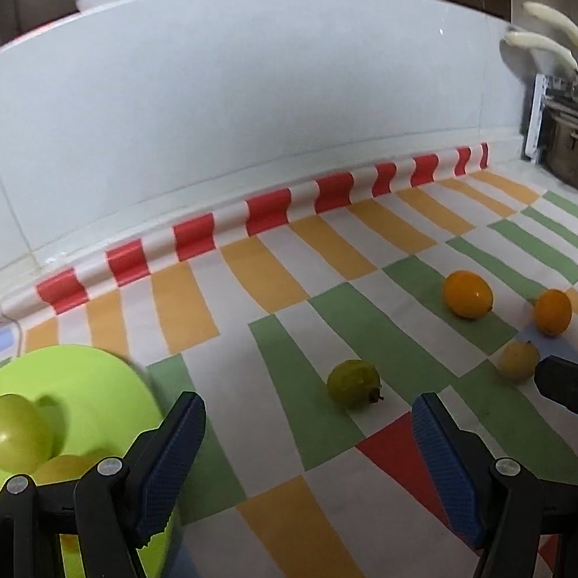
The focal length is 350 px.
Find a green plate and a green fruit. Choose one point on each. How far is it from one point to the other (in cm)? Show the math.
Green plate: pixel (95, 401), depth ≈ 18.5 cm
Green fruit: pixel (355, 386), depth ≈ 18.0 cm
Difference across the image ≈ 15.9 cm
Depth difference = 18.5 - 18.0 = 0.5 cm
Straight-line distance = √(difference across the image² + depth difference²) = √(15.9² + 0.5²) = 15.9 cm
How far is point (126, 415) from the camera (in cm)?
17.5
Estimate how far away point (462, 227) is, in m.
0.330
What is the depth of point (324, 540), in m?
0.137
